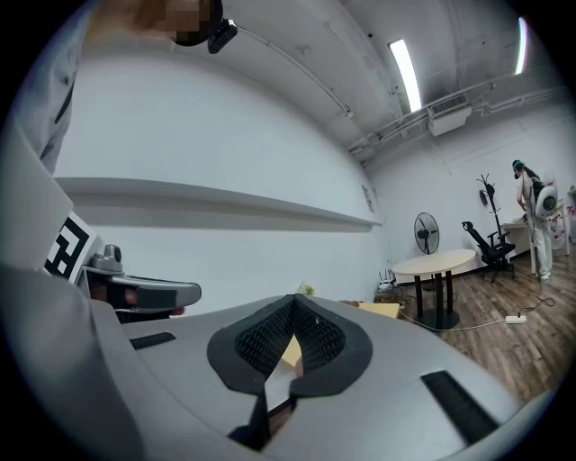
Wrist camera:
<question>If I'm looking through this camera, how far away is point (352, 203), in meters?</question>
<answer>approx. 1.670 m</answer>
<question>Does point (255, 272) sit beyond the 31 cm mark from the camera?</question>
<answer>yes</answer>
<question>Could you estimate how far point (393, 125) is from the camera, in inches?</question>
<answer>approx. 74.7 in</answer>
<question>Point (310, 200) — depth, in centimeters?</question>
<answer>approx. 104.6 cm</answer>
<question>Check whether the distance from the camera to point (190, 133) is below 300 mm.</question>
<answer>no</answer>
